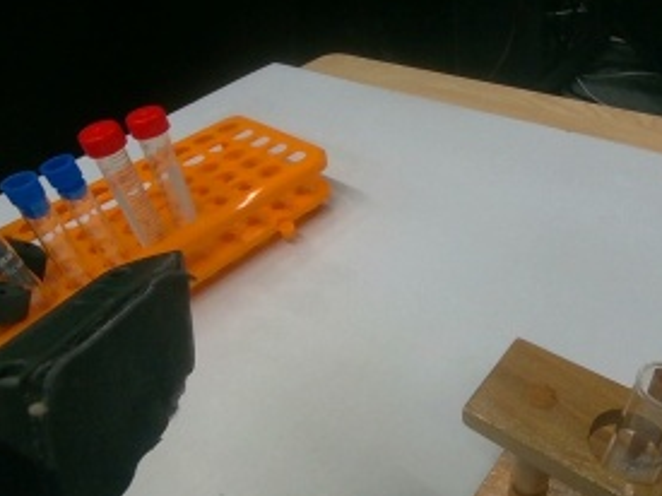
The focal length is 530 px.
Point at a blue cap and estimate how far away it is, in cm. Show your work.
Pixel: (22, 189)
Endpoints: (14, 173), (37, 219)
Span in the image = √((37 − 14)² + (219 − 173)²) = 51 px
True span ≈ 2.5 cm
Depth = focal length × true span / span in the image = 530 × 2.5 / 51 = 26.0 cm
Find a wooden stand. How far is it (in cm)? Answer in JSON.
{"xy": [542, 405], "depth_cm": 15.9}
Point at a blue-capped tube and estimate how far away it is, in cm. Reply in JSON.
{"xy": [61, 169], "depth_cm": 25.7}
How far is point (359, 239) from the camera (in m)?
0.370
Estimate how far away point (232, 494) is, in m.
0.238
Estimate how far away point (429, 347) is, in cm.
28.9
